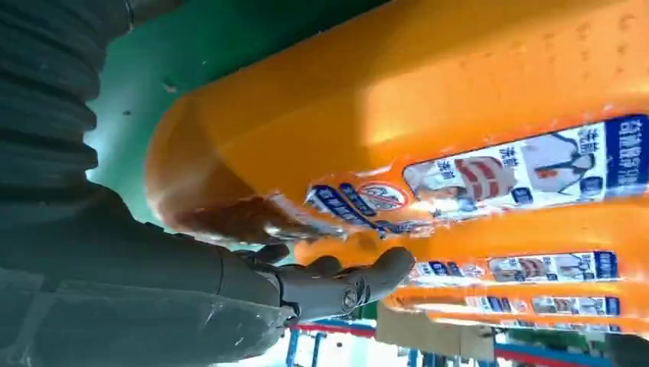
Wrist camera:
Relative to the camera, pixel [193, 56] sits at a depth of 144 millimeters.
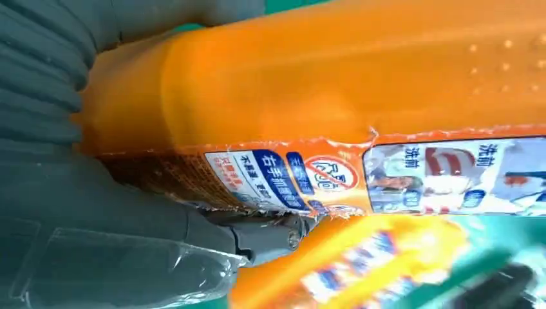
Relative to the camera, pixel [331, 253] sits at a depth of 266 millimeters.
